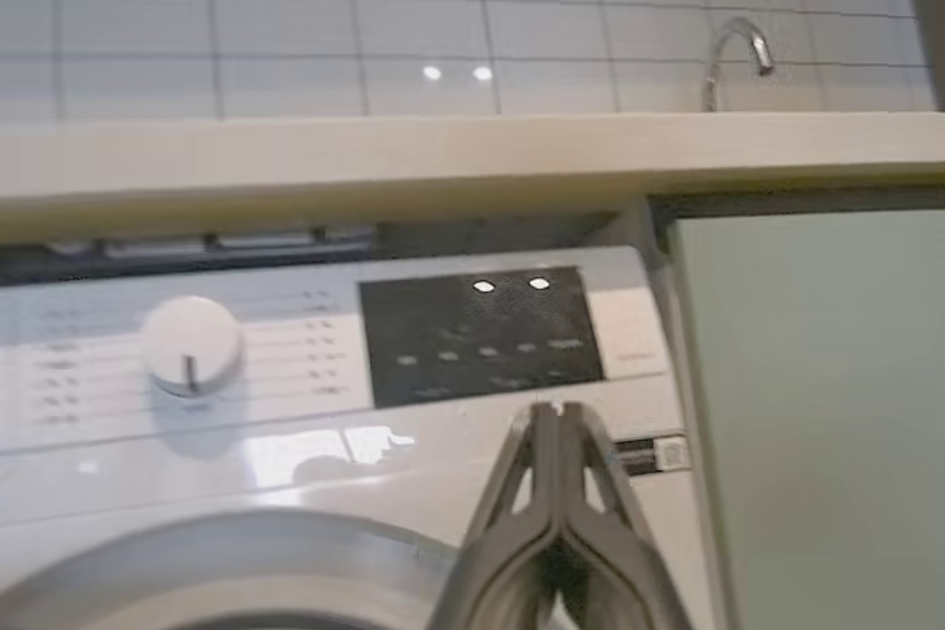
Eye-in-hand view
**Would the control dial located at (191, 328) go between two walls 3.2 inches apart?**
yes

